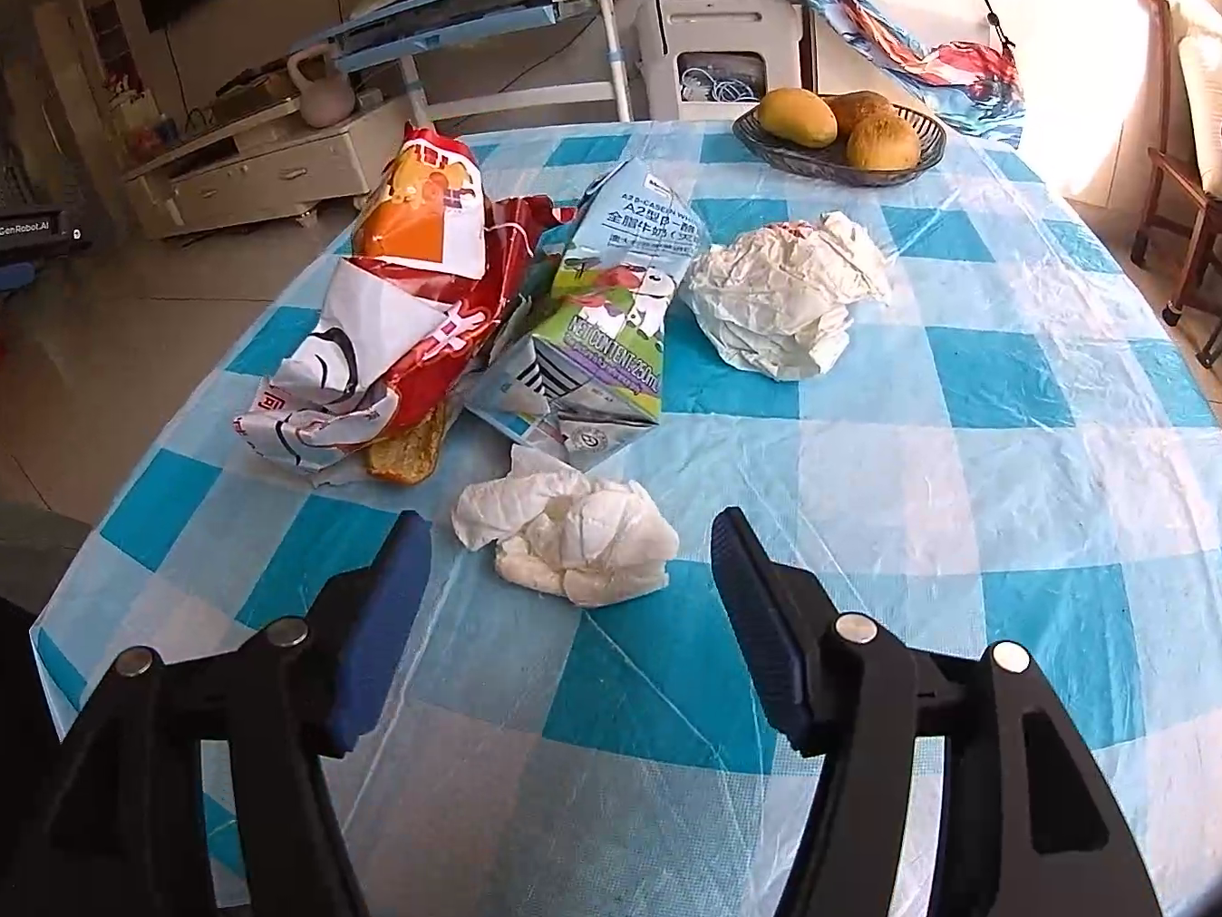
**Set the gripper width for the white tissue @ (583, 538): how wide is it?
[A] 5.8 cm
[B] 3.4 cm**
B

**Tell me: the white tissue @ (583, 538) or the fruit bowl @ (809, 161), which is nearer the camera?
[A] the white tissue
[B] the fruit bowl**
A

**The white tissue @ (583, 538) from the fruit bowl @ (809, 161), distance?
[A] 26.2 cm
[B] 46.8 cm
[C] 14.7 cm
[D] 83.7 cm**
A

